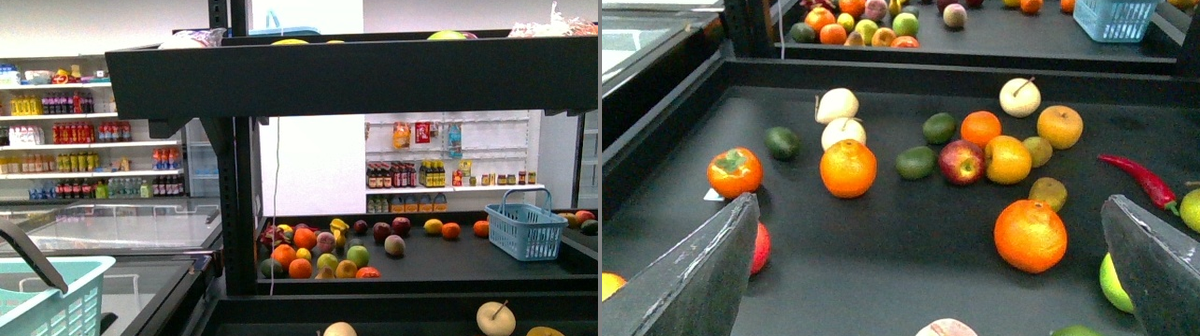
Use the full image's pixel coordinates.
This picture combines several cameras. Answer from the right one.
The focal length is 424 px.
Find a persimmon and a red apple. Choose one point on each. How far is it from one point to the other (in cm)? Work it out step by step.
Persimmon: at (735, 172), depth ≈ 70.5 cm
Red apple: at (962, 161), depth ≈ 73.9 cm
Offset in the image plane ≈ 38.5 cm
Depth offset = 73.9 − 70.5 = 3.4 cm
Straight-line distance = √(offset in the image plane² + depth offset²) = √(38.5² + 3.4²) = 38.6 cm
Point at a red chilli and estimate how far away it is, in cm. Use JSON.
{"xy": [1142, 180], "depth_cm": 75.0}
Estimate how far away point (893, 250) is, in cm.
64.1
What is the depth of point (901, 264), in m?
0.618
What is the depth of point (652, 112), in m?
0.834
